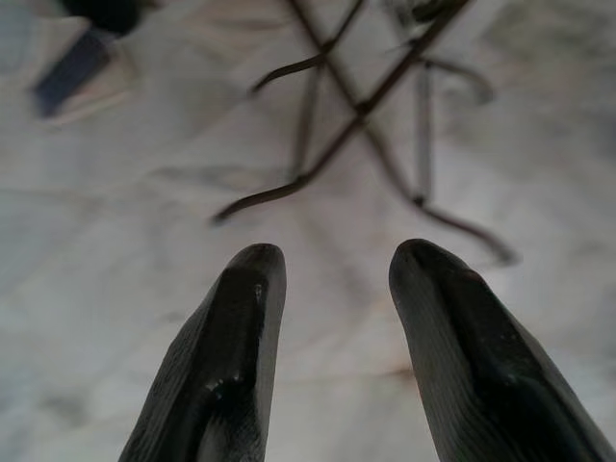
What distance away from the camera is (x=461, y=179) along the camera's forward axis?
0.890 m

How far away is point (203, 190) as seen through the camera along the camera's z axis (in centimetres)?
92.7

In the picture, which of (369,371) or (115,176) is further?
(115,176)

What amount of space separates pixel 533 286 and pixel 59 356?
98.6 centimetres

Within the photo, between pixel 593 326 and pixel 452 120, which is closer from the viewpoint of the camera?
pixel 593 326

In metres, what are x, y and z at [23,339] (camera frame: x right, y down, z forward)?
(-0.608, 0.226, 0.823)

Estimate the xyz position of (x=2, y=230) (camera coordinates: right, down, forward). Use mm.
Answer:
(-735, -4, 927)

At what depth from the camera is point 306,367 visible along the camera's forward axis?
0.757 m

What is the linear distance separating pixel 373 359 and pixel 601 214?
0.587 metres

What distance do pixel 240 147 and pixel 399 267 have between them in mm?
932

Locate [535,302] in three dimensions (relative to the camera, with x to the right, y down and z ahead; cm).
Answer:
(45.3, 14.3, 79.3)

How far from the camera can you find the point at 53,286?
85.9 cm

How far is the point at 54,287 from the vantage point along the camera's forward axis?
0.858 meters

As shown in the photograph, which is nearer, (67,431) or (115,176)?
(67,431)

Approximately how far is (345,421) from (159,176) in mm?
691

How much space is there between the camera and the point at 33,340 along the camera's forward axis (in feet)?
2.693

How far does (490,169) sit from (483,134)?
0.340ft

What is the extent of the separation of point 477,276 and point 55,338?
37.88 inches

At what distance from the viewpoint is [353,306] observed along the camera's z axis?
796 millimetres

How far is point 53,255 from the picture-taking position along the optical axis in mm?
887

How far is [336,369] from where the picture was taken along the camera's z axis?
2.474 ft
